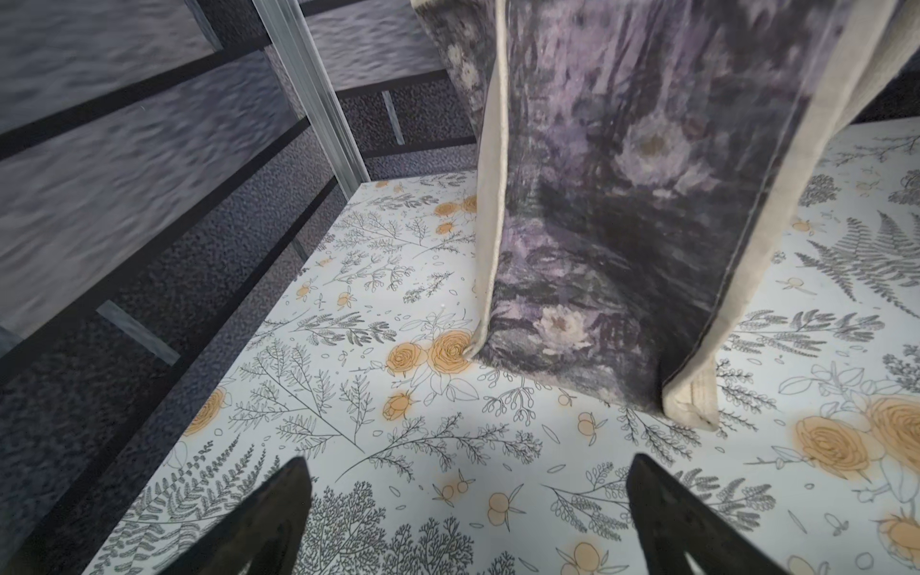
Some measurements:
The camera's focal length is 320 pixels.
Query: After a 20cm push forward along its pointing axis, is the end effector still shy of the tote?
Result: No
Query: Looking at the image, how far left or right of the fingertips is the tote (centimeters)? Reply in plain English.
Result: Something like 7.3cm to the right.
